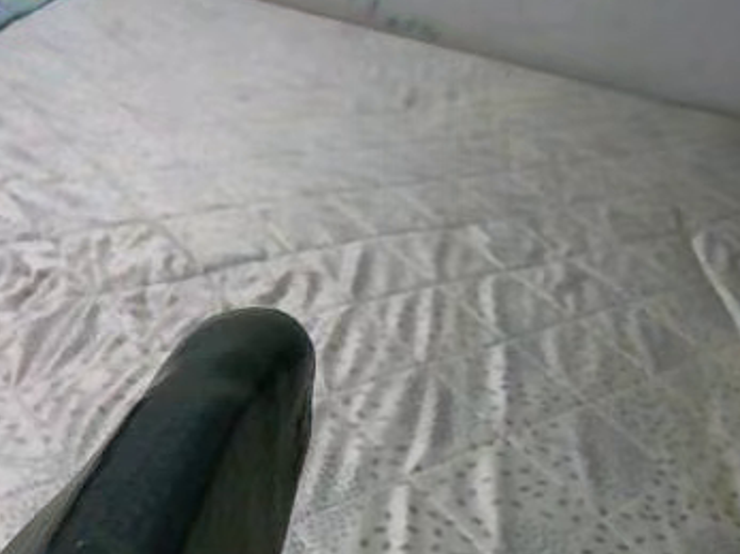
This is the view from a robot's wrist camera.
From the lens, the spot at pixel (310, 508) is about 56.5 centimetres away.
The depth of the spot at pixel (352, 433) is 63.1 centimetres.
In the real scene, the spot at pixel (352, 433) and the spot at pixel (706, 529) are separated by 27.2 centimetres, point to point.
Between the spot at pixel (706, 529) and the spot at pixel (239, 20), the one that comes first in depth is the spot at pixel (706, 529).
The distance from the camera to the spot at pixel (178, 440) is 7.3 centimetres.
